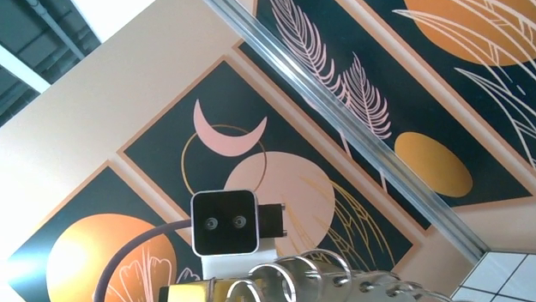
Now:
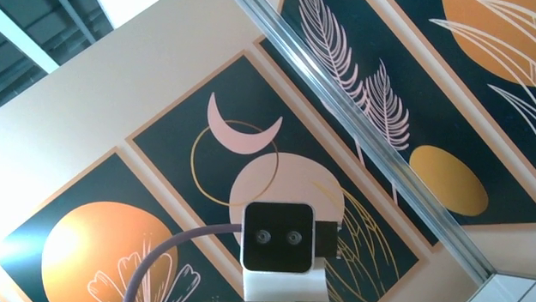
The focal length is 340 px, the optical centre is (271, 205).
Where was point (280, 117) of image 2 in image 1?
[265, 118]
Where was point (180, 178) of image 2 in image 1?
[172, 185]
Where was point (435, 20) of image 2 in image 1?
[397, 10]
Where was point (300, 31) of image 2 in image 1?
[276, 32]
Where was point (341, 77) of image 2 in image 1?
[320, 73]
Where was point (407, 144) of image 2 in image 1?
[390, 132]
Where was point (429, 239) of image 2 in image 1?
[421, 224]
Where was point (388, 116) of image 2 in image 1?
[369, 106]
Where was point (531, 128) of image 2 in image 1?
[500, 106]
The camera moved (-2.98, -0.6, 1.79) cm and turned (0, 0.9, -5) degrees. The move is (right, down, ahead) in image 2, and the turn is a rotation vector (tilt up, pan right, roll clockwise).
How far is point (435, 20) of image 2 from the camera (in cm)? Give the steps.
Match in image 1: (397, 10)
Lens distortion: small
With the camera's turn undone = (397, 10) rotated by (0, -0.9, 5) degrees = (407, 23)
Disparity in x = 407 − 435 = -28 px
Pixels from centre = 407 − 271 = 136 px
Depth = (focal length × move right − pixels from centre × move ahead) ÷ disparity = (340 × (-2.98) − 136 × 1.79) ÷ (-28) = (-1013.2 − 243.44) ÷ (-28) = -1256.64 ÷ (-28) = 44.9 cm
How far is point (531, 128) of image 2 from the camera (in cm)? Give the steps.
Match in image 1: (500, 106)
Lens distortion: small
With the camera's turn undone = (500, 106) rotated by (0, -0.9, 5) degrees = (500, 127)
Disparity in x = 500 − 531 = -31 px
Pixels from centre = 500 − 271 = 229 px
Depth = (focal length × move right − pixels from centre × move ahead) ÷ disparity = (340 × (-2.98) − 229 × 1.79) ÷ (-31) = (-1013.2 − 409.91) ÷ (-31) = -1423.11 ÷ (-31) = 45.9 cm
